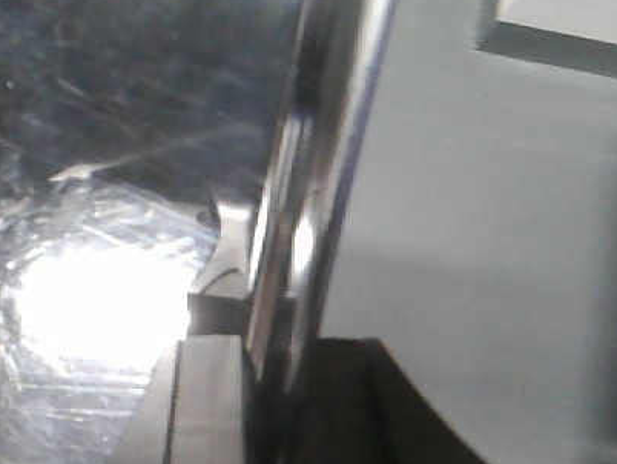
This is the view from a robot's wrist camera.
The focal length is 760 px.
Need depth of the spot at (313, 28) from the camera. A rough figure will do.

Close to 16 centimeters.

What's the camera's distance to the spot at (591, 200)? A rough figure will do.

Its depth is about 105 centimeters.

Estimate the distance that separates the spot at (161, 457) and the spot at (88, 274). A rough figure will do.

About 12 centimeters apart.

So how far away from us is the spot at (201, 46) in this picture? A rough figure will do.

Roughly 19 centimeters from the viewpoint.

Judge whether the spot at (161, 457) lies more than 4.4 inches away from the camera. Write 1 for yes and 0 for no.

0

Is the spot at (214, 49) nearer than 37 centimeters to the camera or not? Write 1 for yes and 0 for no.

1

